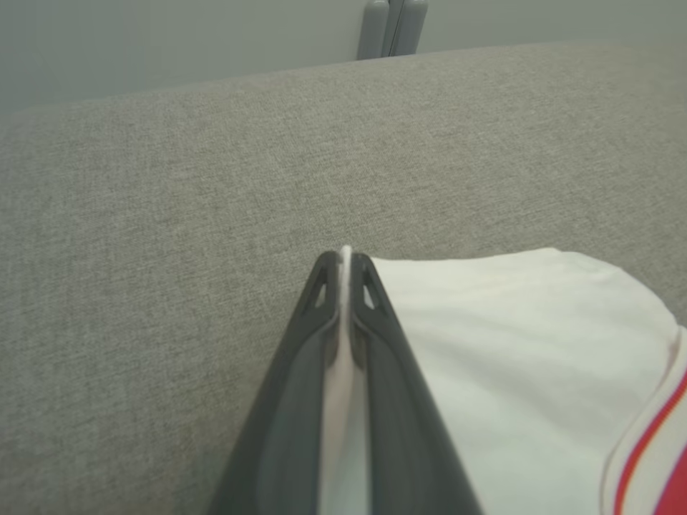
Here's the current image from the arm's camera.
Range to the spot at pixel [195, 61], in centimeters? Around 47.5cm.
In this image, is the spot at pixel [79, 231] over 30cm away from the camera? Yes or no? No.
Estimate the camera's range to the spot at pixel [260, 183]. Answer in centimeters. Around 16.2cm.
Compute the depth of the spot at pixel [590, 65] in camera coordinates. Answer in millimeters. Around 272mm.
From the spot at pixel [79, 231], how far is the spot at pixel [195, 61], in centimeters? Around 44.0cm.
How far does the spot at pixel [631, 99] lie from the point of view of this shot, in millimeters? Around 247mm.
